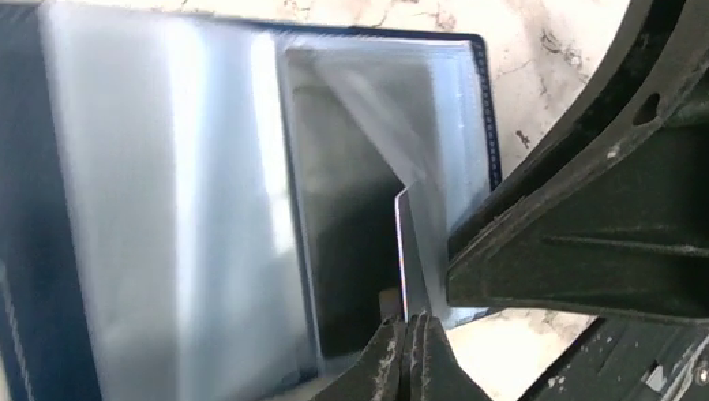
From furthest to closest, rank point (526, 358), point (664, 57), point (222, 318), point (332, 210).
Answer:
1. point (526, 358)
2. point (332, 210)
3. point (222, 318)
4. point (664, 57)

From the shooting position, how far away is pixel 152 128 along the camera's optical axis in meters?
0.156

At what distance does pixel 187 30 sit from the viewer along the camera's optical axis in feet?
0.535

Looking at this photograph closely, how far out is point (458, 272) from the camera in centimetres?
17.6

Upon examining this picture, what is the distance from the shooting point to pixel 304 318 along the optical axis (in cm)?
17.8

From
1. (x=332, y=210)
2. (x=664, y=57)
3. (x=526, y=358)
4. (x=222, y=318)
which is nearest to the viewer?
(x=664, y=57)

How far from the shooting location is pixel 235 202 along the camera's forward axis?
16.7 centimetres

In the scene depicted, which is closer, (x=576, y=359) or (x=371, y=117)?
(x=371, y=117)

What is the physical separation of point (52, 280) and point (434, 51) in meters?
0.136

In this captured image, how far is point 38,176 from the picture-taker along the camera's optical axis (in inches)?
5.63

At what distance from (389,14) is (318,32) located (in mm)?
30

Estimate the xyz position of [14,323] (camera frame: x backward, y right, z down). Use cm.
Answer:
(-13.9, -7.4, 2.8)

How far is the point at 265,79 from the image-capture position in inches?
6.87

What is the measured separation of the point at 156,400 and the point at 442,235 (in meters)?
0.101

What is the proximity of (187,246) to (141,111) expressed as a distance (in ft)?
0.114

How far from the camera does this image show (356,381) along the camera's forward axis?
0.096 meters

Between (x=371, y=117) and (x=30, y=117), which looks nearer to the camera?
(x=30, y=117)

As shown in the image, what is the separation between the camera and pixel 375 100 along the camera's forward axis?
195 millimetres

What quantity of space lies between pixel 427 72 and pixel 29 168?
0.122 m

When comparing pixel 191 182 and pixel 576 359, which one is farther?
pixel 576 359

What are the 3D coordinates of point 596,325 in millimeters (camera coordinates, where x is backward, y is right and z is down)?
(-263, 114, 59)

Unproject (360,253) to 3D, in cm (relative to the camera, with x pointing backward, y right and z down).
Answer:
(-18.9, 0.2, 1.7)

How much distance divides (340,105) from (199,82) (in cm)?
4.3
